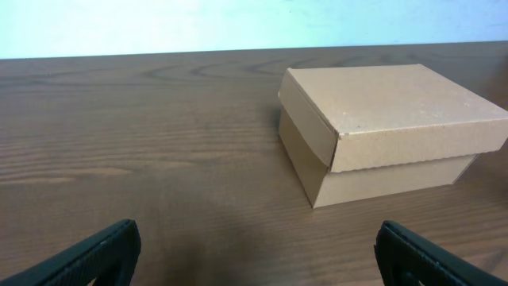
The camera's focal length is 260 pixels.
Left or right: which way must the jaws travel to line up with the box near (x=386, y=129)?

right

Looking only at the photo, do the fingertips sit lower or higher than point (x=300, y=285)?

higher

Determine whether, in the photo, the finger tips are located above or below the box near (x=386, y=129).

below

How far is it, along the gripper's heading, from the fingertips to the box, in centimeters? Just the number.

13.1

